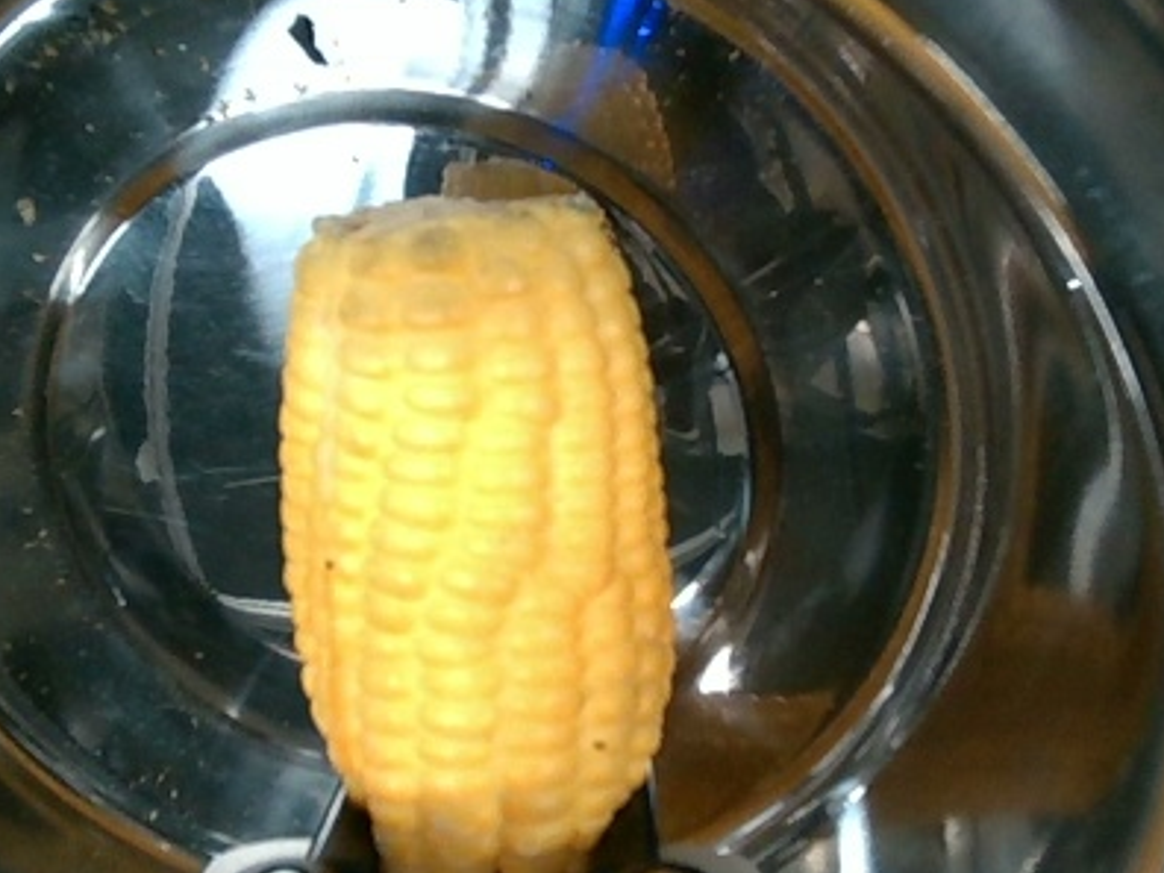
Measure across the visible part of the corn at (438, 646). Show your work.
Actual size ≈ 4.2 cm
Endpoints: (303, 655), (672, 632)
Size in pixels = √((672 − 303)² + (655 − 632)²) = 370 px
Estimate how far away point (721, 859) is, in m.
0.126
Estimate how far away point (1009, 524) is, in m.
0.177
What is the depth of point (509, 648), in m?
0.120
